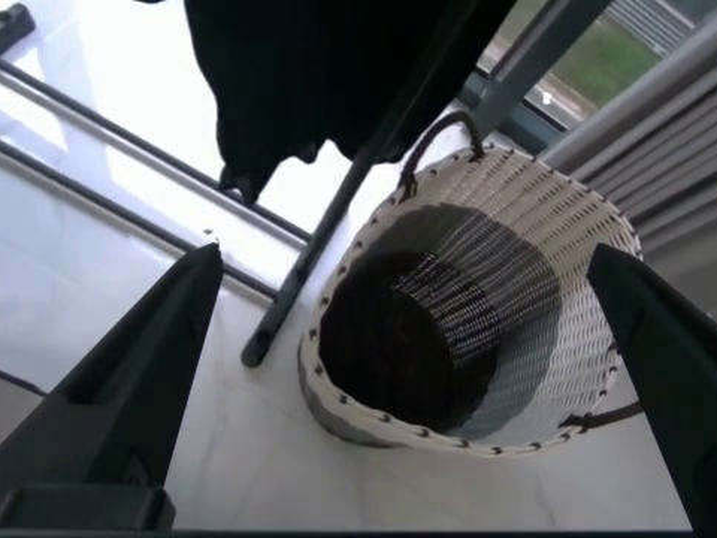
> how far away is pixel (445, 23) from the camera in this shot
Tell me briefly.
Its depth is about 0.420 m.
> Less than 2.1 m between the lens and pixel (12, 44)?
Yes.
> is the camera less than 0.29 m away from pixel (15, 413)
No.
> Which lies at a shorter distance from the camera: pixel (708, 280) or pixel (369, 489)? Tell me briefly.
Pixel (369, 489), I think.
> Pixel (650, 247) — depth? Tell me briefly.
Around 1.108 m.
> So how far is pixel (545, 115) from pixel (12, 44)? Tell me briefly.
Close to 1.190 m.
> What's the as-the-crow-flies distance from pixel (15, 413) to pixel (369, 489)? Tell me briefly.
My estimate is 0.574 m.
> Work out how far pixel (545, 115) is from the camera's viewpoint. Tell me briefly.
Approximately 1.246 m.
